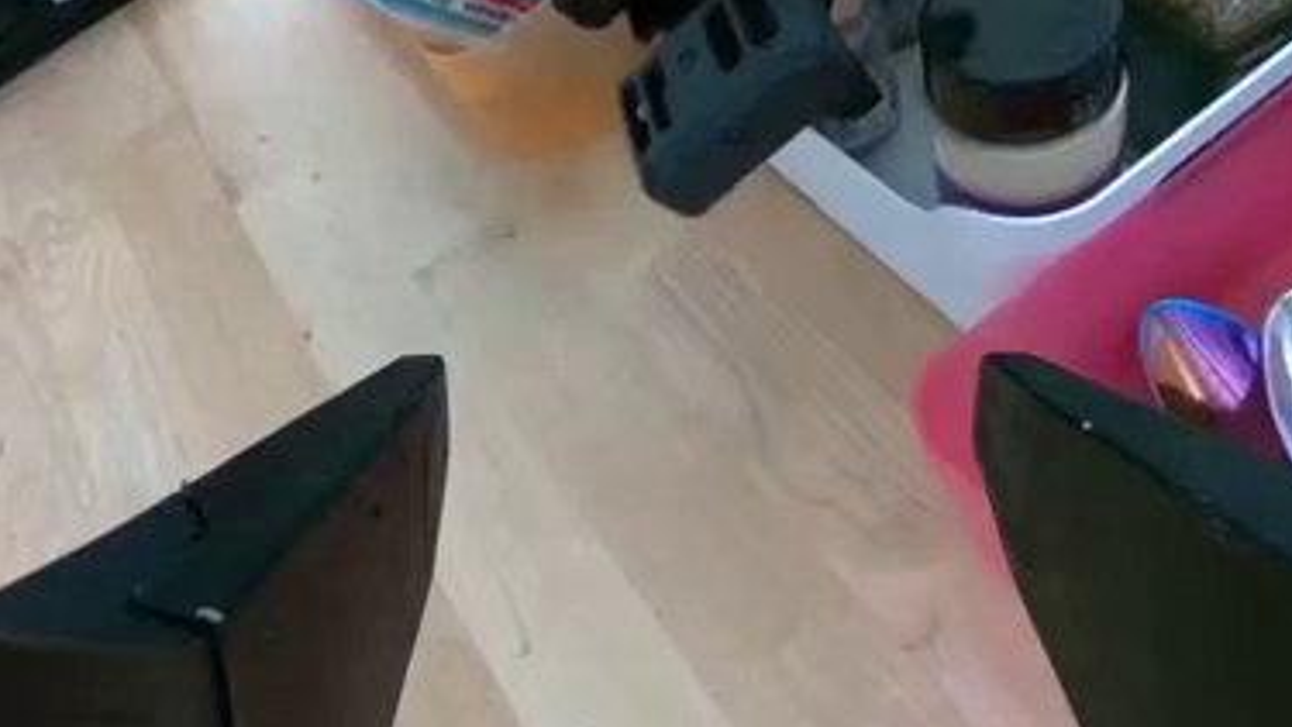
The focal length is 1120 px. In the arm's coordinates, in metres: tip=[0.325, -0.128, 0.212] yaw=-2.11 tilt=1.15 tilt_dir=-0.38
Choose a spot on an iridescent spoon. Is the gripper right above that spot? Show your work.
Iridescent spoon: at (1197, 339)
Where the gripper would land: below the picture
Error right in the picture ≈ 0.088 m
Error up in the picture ≈ 0.112 m
Picture right, in the arm's axes = (cos(yaw), sin(yaw)) = (cos(-2.11), sin(-2.11)) = (-0.513, -0.858)
Picture up, in the arm's axes = (-sin(yaw), cos(yaw)) = (0.858, -0.513)
Move = error right * picture right + error up * picture up = 0.088 * (-0.513, -0.858) + 0.112 * (0.858, -0.513) = (0.051, -0.133) m
Target = tip + move = (0.325, -0.128) + (0.051, -0.133) = (0.376, -0.261) m
Distance to move = sqrt(0.051^2 + (-0.133)^2) = 0.142 m
Lined up (within 0.02 m)? 0.142 >= 0.02, so no
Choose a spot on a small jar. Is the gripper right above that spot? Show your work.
Small jar: at (1021, 29)
Where the gripper would land: below the picture
Error right in the picture ≈ 0.059 m
Error up in the picture ≈ 0.141 m
Picture right, in the arm's axes = (cos(yaw), sin(yaw)) = (cos(-2.11), sin(-2.11)) = (-0.513, -0.858)
Picture up, in the arm's axes = (-sin(yaw), cos(yaw)) = (0.858, -0.513)
Move = error right * picture right + error up * picture up = 0.059 * (-0.513, -0.858) + 0.141 * (0.858, -0.513) = (0.091, -0.123) m
Target = tip + move = (0.325, -0.128) + (0.091, -0.123) = (0.416, -0.251) m
Distance to move = sqrt(0.091^2 + (-0.123)^2) = 0.153 m
Lined up (within 0.02 m)? 0.153 >= 0.02, so no
